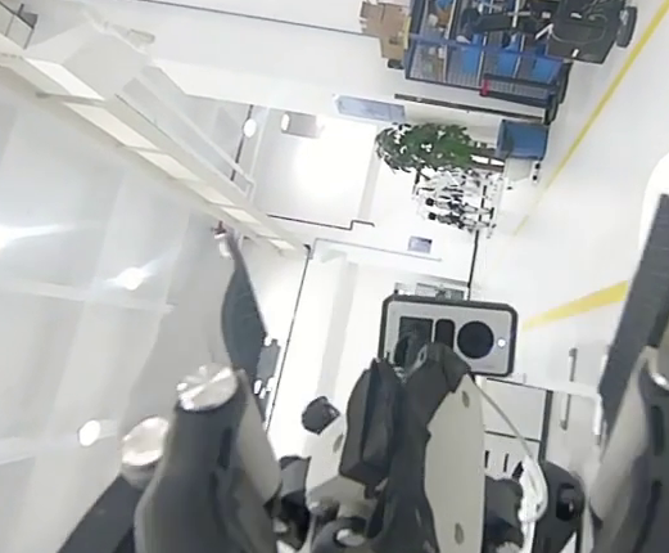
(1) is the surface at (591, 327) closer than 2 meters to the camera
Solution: no
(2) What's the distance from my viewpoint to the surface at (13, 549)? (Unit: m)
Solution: 5.83 meters
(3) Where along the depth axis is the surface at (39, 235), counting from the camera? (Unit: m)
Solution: 5.89 meters
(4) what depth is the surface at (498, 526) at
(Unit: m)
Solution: 0.18 meters
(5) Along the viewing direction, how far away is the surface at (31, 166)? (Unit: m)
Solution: 5.76 meters
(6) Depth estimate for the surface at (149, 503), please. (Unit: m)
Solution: 0.08 meters
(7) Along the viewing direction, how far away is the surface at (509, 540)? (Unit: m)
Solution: 0.18 meters
